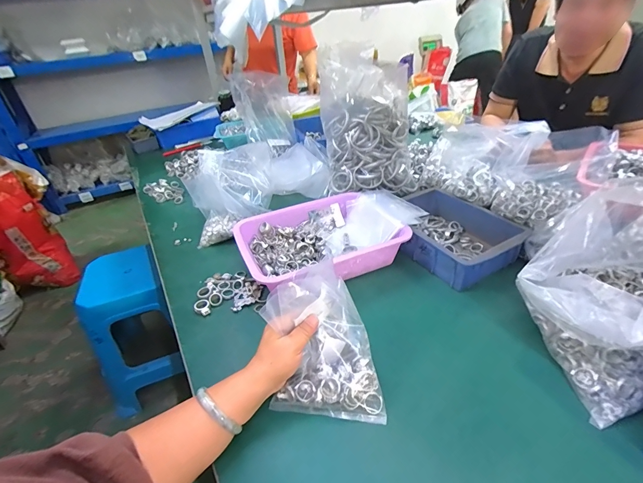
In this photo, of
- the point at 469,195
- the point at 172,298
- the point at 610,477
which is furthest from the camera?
the point at 469,195

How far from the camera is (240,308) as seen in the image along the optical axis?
56.4 centimetres

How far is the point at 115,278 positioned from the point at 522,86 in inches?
56.81

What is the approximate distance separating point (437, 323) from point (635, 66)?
94.1 cm

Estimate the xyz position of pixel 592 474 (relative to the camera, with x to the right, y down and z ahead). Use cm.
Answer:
(27.9, 24.0, 33.4)

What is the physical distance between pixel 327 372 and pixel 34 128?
8.755 feet

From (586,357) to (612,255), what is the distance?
0.250m

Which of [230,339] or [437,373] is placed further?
[230,339]

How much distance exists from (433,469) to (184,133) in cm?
137.4

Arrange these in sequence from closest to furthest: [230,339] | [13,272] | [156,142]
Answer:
[230,339]
[156,142]
[13,272]

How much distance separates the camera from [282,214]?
2.253ft

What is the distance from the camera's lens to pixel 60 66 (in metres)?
1.911

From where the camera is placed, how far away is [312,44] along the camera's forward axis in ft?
5.611

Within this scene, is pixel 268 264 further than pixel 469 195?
No

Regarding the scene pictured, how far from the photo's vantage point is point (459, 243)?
2.206ft

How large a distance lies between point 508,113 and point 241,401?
120.4 centimetres

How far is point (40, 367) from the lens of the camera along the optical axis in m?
1.383

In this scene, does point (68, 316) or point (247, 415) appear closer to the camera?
point (247, 415)

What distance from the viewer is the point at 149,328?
1491 mm

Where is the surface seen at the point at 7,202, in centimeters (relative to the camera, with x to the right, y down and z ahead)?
(-139.7, -17.2, 144.3)

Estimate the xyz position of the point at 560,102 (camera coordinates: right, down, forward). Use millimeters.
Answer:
(725, -421, 986)

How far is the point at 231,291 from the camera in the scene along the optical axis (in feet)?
1.964

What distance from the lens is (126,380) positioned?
109.0 cm
